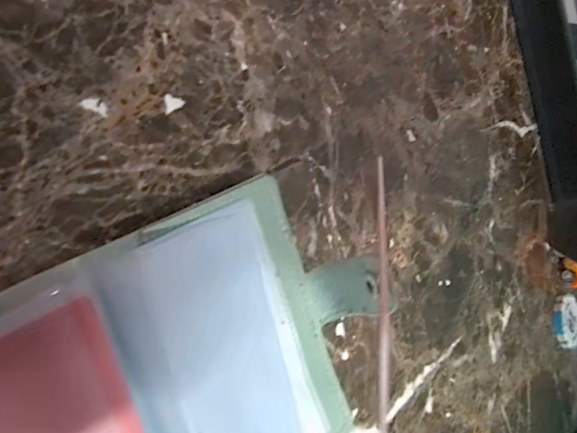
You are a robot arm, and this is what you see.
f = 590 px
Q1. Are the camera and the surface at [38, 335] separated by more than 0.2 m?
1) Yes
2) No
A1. 2

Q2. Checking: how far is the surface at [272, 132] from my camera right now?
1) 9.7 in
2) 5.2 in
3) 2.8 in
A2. 1

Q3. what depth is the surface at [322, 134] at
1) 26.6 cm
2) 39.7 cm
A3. 1

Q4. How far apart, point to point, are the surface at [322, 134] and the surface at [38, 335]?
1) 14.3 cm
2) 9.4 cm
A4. 1

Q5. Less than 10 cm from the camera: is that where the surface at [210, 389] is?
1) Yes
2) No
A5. 2

